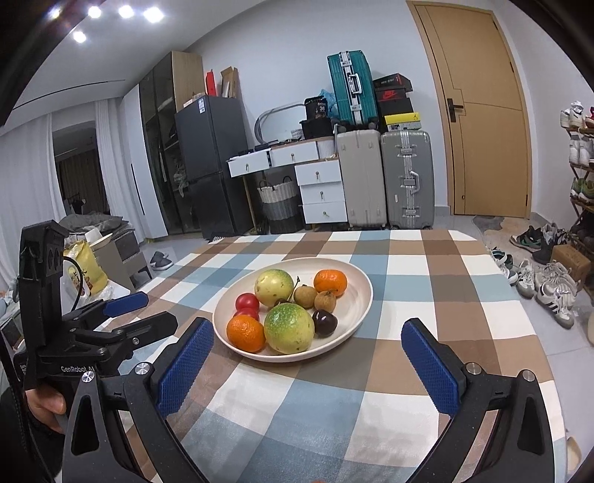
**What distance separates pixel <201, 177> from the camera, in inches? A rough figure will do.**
77 inches

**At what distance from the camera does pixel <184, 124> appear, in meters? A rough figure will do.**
1.71 meters

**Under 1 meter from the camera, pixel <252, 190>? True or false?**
false

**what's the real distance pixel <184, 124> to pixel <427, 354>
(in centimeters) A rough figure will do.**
246 centimeters

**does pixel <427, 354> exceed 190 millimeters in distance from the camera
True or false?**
false

